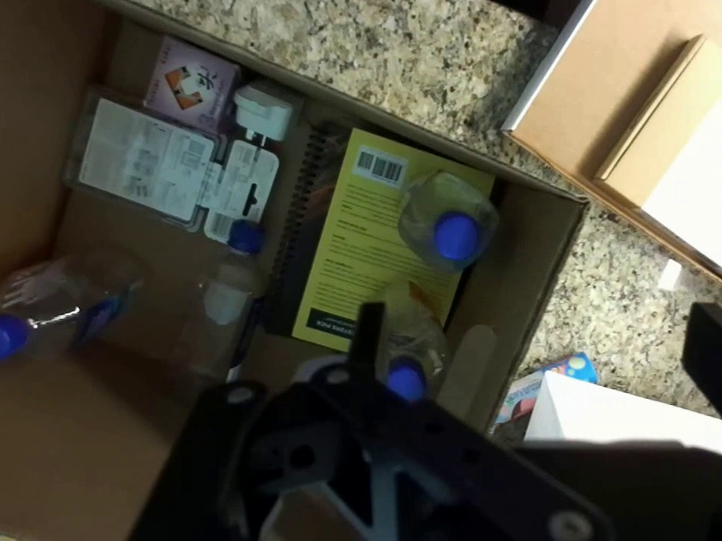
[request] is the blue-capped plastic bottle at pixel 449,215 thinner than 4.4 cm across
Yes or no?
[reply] No.
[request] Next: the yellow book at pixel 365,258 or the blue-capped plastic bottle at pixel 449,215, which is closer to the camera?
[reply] The blue-capped plastic bottle.
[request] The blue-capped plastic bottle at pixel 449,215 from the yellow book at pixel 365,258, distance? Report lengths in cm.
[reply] 19.7 cm.
